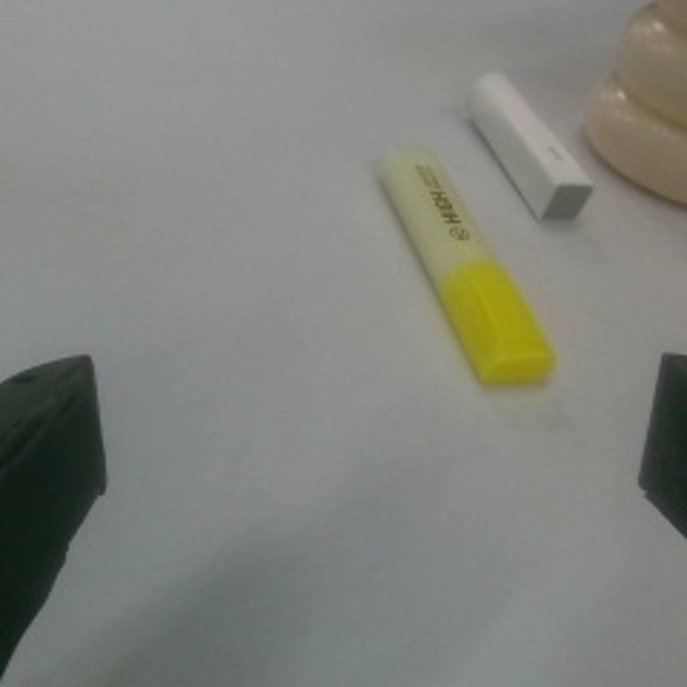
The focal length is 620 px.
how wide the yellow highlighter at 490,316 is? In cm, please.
~2.1cm
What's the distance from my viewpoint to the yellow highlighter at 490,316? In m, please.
~0.191m
